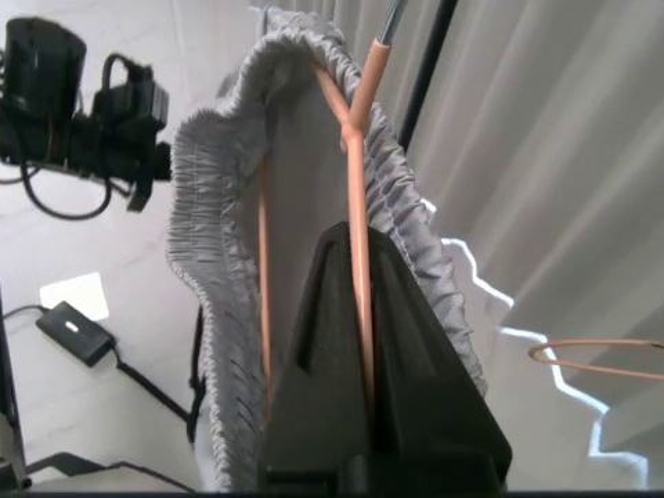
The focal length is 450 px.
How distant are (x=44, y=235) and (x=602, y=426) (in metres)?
1.801

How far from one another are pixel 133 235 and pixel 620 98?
1422 millimetres

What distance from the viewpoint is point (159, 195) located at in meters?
1.623

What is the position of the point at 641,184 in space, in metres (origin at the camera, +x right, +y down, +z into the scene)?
(0.688, -0.144, 1.006)

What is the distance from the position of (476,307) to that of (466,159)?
48.8 cm

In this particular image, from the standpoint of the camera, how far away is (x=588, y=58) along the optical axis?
3.340 ft

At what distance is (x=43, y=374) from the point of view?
45.65 inches

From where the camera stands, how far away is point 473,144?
1.381m

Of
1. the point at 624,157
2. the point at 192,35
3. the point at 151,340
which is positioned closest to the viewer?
the point at 624,157

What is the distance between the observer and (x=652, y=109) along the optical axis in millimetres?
939

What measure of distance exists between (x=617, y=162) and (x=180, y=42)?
6.579 ft

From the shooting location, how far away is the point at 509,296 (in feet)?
4.919

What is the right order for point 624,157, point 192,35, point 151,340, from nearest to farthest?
point 624,157 → point 151,340 → point 192,35

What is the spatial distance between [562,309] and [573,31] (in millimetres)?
747

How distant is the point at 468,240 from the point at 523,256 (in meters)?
0.230

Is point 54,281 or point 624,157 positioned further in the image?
point 54,281

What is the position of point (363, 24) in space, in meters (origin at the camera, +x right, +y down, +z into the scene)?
(0.115, -0.841, 1.665)

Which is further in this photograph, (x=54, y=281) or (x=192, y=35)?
(x=192, y=35)

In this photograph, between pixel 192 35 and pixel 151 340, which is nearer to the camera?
pixel 151 340

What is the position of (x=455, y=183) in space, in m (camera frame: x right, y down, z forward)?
(0.408, -0.219, 1.492)

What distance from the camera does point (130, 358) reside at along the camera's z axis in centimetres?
122.7

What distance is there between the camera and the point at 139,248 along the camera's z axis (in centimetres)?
145.6

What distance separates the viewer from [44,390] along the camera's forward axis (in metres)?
1.134
